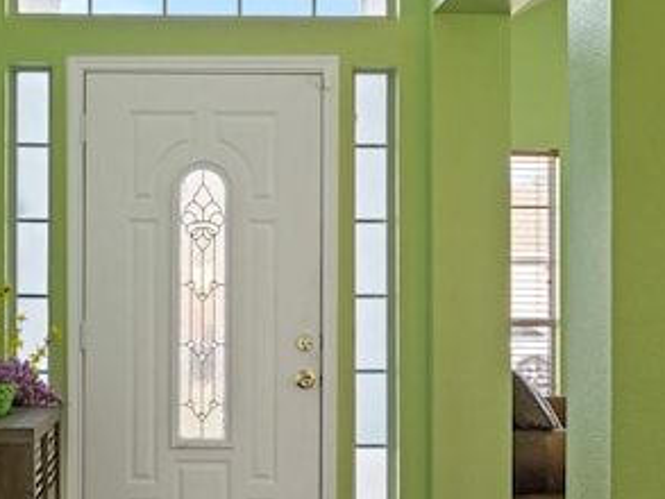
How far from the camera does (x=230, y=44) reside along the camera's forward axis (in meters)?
4.66

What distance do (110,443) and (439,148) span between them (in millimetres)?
1840

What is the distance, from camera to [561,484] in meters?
5.20

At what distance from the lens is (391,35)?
4762 millimetres

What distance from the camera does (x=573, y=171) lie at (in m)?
2.97

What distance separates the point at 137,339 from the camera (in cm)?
455

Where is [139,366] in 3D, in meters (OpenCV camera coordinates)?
(-0.81, 0.49, 4.54)

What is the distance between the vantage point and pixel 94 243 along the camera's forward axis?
4530 millimetres

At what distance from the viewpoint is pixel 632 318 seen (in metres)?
2.69

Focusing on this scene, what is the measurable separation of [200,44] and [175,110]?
0.30 meters

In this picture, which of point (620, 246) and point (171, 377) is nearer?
point (620, 246)

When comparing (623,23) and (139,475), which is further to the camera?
(139,475)

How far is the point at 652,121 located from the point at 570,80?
0.35m

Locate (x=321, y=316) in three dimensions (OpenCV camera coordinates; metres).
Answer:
(-0.05, 0.28, 4.65)

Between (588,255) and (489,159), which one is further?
(489,159)

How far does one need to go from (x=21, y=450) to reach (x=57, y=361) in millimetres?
908

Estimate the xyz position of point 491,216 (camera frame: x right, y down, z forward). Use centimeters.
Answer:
(65, -13, 469)

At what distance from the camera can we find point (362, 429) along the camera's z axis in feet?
15.6

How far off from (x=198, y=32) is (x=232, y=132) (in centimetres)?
45

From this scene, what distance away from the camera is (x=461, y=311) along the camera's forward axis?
4.65 m

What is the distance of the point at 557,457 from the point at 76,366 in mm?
2284
